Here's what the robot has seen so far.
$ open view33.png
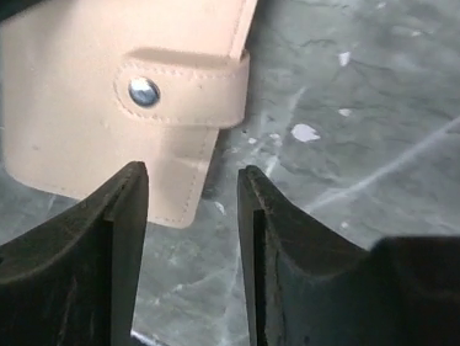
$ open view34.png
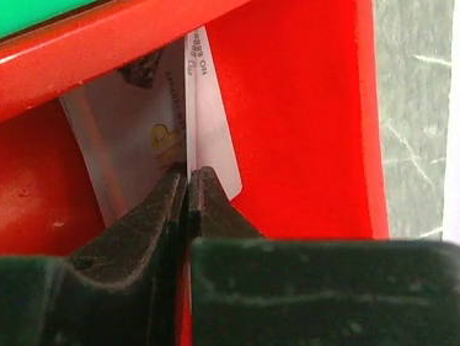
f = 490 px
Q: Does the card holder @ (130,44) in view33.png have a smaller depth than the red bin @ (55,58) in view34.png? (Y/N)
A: N
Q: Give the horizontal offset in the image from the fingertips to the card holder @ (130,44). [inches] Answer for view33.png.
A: 0.8 inches to the left
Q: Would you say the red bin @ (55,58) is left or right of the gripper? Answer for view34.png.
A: Left
